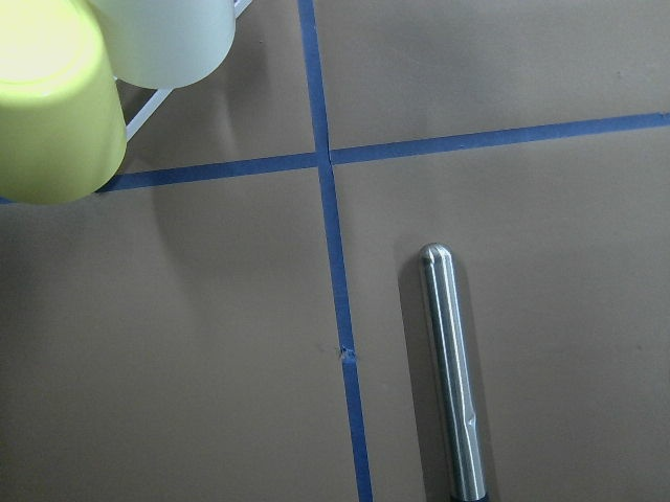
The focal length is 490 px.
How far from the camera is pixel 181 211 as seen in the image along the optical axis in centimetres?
31.8

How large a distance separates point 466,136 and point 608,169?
10.1 centimetres

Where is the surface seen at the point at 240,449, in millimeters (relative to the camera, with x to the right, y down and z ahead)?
(-65, 134, 333)

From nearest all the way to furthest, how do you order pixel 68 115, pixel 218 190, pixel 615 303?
pixel 68 115 → pixel 218 190 → pixel 615 303

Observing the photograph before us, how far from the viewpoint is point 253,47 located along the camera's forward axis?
0.31 metres

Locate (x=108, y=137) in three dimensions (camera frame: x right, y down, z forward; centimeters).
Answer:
(-10.0, -5.1, 21.3)

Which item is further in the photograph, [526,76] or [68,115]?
[526,76]

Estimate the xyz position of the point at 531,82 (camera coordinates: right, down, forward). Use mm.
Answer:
(130, -114, 324)

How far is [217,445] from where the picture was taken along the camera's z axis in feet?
1.09

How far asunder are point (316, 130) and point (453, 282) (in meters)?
0.13

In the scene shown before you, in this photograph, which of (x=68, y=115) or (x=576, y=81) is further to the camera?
(x=576, y=81)

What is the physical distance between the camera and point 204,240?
0.32 m

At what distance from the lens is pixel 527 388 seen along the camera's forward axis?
34.1 centimetres

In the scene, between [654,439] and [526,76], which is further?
[654,439]

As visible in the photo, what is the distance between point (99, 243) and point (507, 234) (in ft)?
0.89

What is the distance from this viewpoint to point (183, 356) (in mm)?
326

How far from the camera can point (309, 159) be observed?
320 mm

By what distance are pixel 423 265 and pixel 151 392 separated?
201 mm

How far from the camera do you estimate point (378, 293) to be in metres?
0.33

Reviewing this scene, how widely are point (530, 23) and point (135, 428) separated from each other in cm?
37.7

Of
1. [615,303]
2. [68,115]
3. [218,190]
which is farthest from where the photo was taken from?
[615,303]

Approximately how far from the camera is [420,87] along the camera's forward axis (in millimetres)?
320

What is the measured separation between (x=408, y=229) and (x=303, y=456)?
0.565 ft
